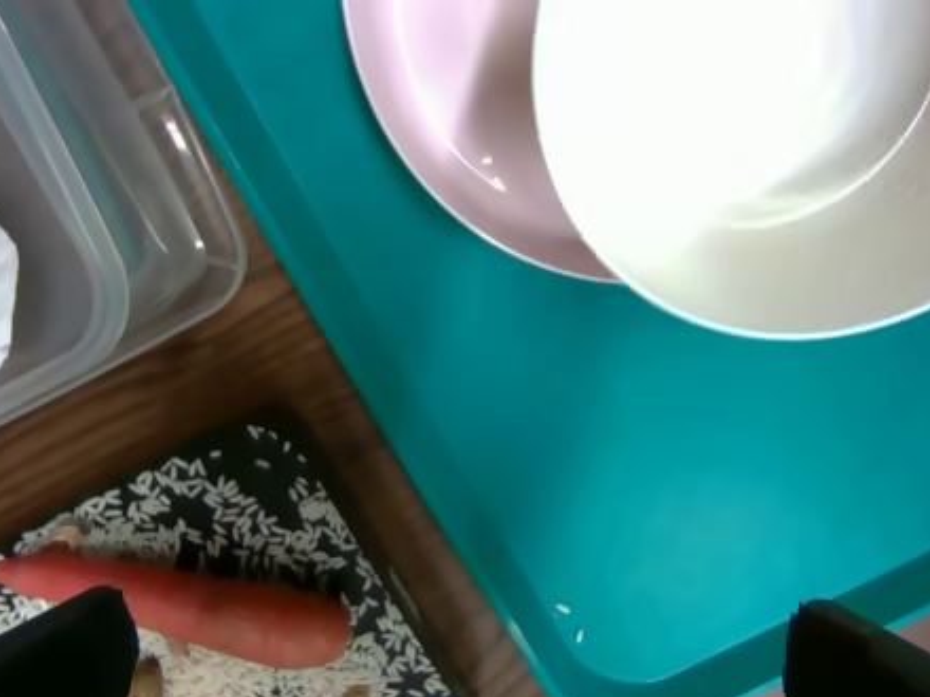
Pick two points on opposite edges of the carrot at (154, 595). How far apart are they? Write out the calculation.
True size ≈ 12.5 cm
Opposite edges: (8, 559), (345, 643)
Apparent size = √((345 - 8)² + (643 - 559)²) = 347 px
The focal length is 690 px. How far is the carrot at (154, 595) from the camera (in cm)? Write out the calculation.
Depth = focal length · true size / apparent size = 690 · 12.5 / 347 = 24.9 cm
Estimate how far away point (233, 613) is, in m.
0.24
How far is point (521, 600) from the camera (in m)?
0.27
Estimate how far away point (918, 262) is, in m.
0.19
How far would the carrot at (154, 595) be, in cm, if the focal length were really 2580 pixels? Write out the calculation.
Depth = focal length · true size / apparent size = 2580 · 12.5 / 347 = 92.9 cm
